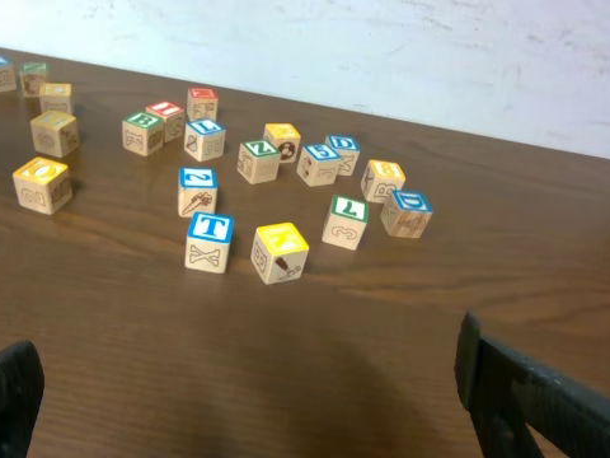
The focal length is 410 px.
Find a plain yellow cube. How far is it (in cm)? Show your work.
Location: (280, 249)
Opposite edges: (250, 257), (309, 247)
Apparent size = sqrt((309 - 250)^2 + (257 - 247)^2) = 60 px
True size ≈ 4.4 cm
Distance from the camera = focal length * true size / apparent size = 410 * 4.4 / 60 = 30.1 cm
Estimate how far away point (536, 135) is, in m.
0.56
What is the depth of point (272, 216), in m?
0.36
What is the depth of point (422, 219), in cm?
35.2
